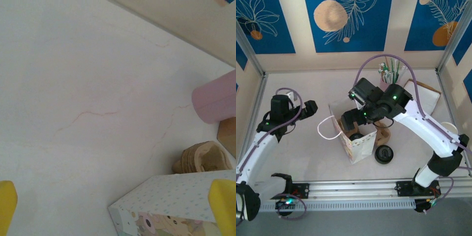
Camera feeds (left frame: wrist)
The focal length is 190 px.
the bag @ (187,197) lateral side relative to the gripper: right
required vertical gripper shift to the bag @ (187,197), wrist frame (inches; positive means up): -4
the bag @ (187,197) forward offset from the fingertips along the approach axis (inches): 3
